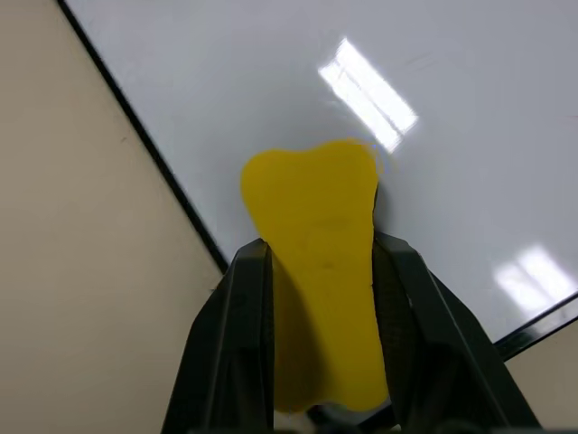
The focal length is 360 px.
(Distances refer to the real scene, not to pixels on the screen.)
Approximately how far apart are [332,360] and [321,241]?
28 mm

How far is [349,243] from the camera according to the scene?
87mm

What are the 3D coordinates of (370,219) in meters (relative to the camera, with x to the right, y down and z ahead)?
(0.021, 0.001, 0.089)

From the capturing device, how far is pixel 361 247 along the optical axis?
0.284 feet

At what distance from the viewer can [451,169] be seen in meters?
0.102

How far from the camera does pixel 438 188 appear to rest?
0.103 metres

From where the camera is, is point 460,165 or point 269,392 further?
point 460,165

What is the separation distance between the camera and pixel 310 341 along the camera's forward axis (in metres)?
0.086

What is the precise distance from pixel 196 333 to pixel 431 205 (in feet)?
0.242

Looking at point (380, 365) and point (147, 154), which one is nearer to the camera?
point (380, 365)

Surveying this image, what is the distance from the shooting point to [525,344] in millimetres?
91

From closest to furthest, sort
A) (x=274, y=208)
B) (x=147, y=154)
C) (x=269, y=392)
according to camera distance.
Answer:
1. (x=269, y=392)
2. (x=274, y=208)
3. (x=147, y=154)

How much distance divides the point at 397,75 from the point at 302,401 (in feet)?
0.317

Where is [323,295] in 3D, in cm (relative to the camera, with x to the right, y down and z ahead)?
(0.9, 1.9, 8.6)

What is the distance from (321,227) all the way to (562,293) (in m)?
0.064

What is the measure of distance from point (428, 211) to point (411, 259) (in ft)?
0.103

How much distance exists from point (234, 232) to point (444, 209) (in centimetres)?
6.4

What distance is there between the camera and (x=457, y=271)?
9.9 centimetres

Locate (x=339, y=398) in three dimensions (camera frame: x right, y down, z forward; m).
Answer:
(0.013, 0.042, 0.083)

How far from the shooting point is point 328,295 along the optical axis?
8.5 centimetres

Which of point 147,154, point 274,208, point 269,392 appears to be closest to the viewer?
point 269,392

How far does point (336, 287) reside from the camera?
0.280ft
